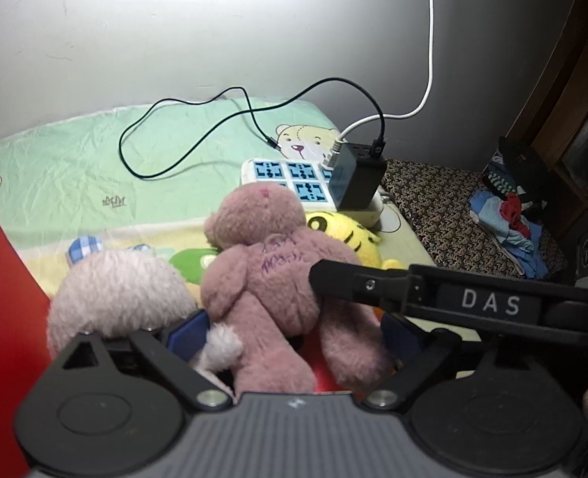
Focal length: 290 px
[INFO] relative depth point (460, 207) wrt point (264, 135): 266mm.
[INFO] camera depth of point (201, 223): 298mm.
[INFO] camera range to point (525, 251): 576mm.
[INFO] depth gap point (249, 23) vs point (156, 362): 326mm.
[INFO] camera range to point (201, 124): 425mm.
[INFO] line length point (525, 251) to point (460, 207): 221mm.
